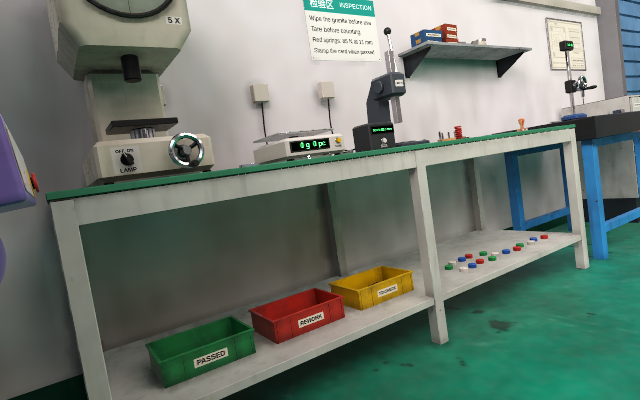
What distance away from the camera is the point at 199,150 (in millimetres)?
1260

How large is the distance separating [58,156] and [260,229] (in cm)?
90.2

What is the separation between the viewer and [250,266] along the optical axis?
6.636ft

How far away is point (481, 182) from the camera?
3.015 metres

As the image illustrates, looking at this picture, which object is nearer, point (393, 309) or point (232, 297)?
point (393, 309)

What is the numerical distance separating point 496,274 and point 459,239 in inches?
31.43

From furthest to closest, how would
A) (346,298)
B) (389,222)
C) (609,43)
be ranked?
(609,43) > (389,222) > (346,298)

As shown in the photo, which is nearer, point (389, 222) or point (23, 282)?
point (23, 282)

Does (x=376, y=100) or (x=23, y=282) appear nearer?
(x=23, y=282)

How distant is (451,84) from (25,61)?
2.411m

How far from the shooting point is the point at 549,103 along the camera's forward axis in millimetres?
3544

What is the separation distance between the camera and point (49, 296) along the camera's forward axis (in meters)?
1.576

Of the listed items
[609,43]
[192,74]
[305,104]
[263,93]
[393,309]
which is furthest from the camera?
[609,43]

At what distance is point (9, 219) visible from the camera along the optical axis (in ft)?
4.970

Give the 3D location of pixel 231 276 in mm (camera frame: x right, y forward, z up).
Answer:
(-419, 1969, -363)

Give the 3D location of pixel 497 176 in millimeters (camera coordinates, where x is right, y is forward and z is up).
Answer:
(1333, 3121, 177)

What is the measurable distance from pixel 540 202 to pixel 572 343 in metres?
2.142

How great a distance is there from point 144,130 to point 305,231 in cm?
105.5

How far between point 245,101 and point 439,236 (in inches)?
60.94

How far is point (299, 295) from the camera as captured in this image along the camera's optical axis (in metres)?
1.727

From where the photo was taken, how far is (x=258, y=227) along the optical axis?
6.727 ft

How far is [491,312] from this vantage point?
1.947 m

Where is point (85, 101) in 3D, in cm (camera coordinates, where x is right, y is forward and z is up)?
(-93.5, 165.6, 39.3)
